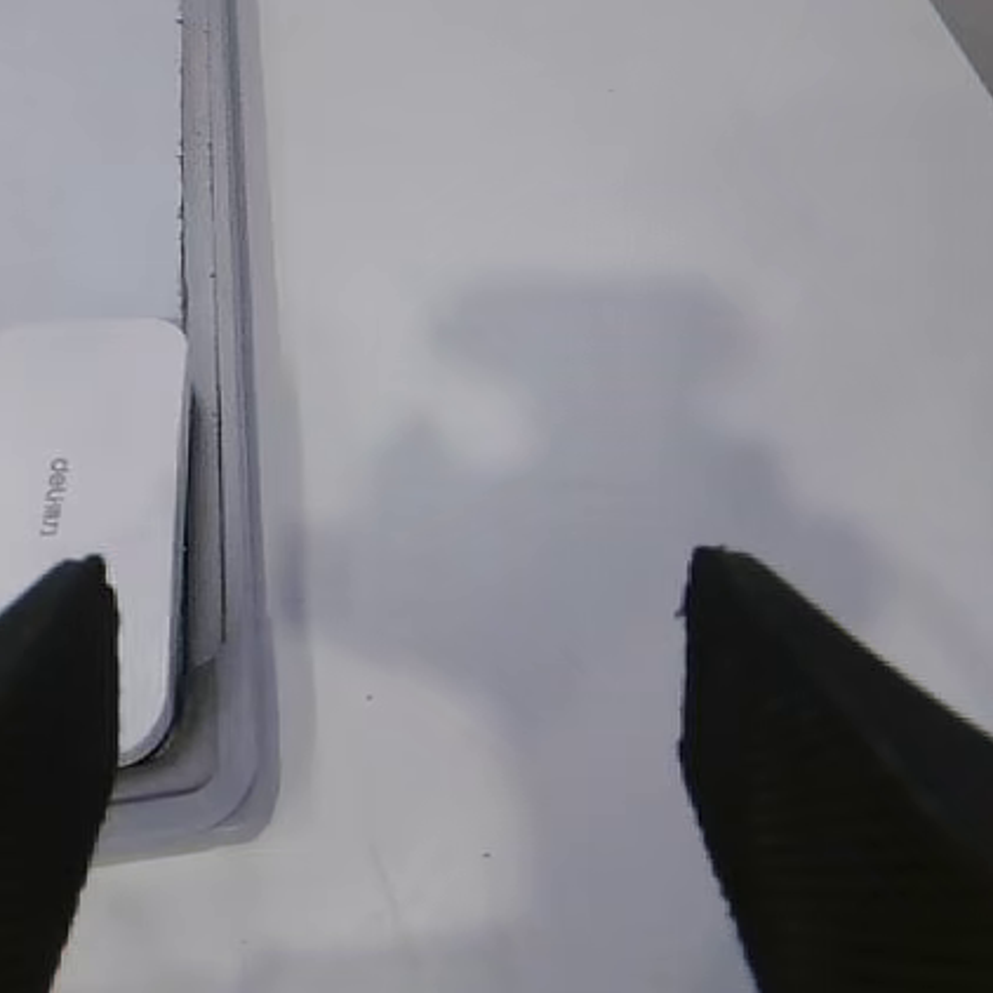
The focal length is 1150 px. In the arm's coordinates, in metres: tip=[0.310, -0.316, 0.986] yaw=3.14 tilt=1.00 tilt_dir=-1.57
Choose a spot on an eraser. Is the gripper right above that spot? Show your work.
Eraser: pixel (60, 525)
Where the gripper would land: (384, 914)
Offset right in the picture ≈ -0.083 m
Offset up in the picture ≈ 0.088 m
Picture right, in the arm's axes = (cos(yaw), sin(yaw)) = (cos(3.14), sin(3.14)) = (-1.000, 0.002)
Picture up, in the arm's axes = (-sin(yaw), cos(yaw)) = (-0.002, -1.000)
Move = offset right * picture right + offset up * picture up = -0.083 * (-1.000, 0.002) + 0.088 * (-0.002, -1.000) = (0.083, -0.088) m
Goal = tip + move = (0.310, -0.316) + (0.083, -0.088) = (0.393, -0.404) m
Distance to move = sqrt(0.083^2 + (-0.088)^2) = 0.121 m
Lined up (within 0.02 m)? 0.121 >= 0.02, so no
